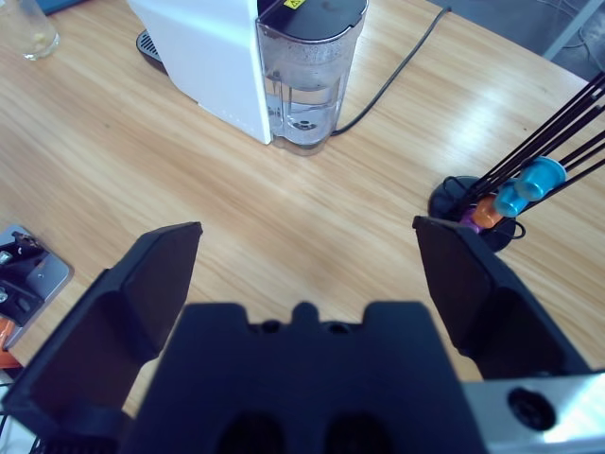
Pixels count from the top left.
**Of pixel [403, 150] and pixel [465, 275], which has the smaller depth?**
pixel [465, 275]

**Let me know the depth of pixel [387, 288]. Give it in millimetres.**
337 mm

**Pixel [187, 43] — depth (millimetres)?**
305 mm

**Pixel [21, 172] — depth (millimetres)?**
365 mm

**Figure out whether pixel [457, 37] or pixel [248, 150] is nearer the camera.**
pixel [248, 150]

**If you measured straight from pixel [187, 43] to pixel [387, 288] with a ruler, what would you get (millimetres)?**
358 mm

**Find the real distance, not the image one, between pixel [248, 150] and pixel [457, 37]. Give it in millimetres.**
414 mm

